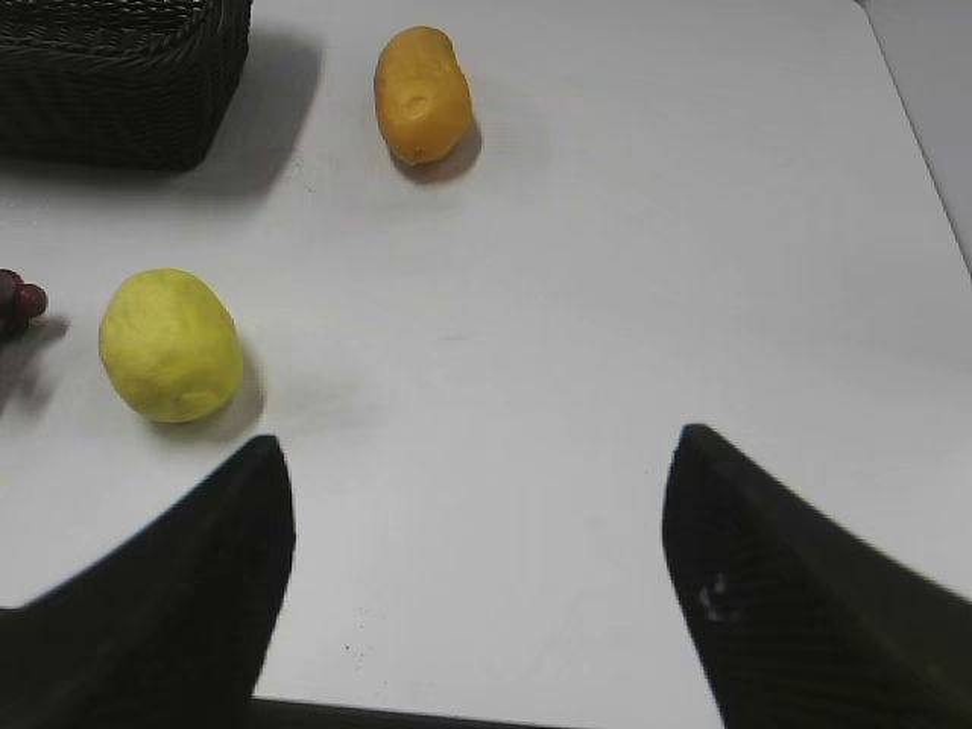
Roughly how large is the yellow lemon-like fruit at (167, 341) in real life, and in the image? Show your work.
Real span ≈ 7.7 cm
Endpoints: (134, 274), (206, 418)
Span in the image = √((206 − 134)² + (418 − 274)²) = 161 px
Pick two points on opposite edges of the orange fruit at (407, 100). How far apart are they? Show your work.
Real span ≈ 6.0 cm
Endpoints: (376, 111), (466, 81)
Span in the image = √((466 − 376)² + (111 − 81)²) = 95 px
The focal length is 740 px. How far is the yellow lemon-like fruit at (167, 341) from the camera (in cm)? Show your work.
Depth = focal length × real span / span in the image = 740 × 7.7 / 161 = 35.4 cm
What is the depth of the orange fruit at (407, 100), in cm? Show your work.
Depth = focal length × real span / span in the image = 740 × 6.0 / 95 = 46.7 cm
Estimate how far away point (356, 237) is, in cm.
45.2
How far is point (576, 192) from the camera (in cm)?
47.9
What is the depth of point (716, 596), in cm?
10.1
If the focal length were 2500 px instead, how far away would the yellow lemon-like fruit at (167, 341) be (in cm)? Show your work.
Depth = focal length × real span / span in the image = 2500 × 7.7 / 161 = 119.6 cm
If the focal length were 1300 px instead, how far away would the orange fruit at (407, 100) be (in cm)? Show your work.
Depth = focal length × real span / span in the image = 1300 × 6.0 / 95 = 82.1 cm
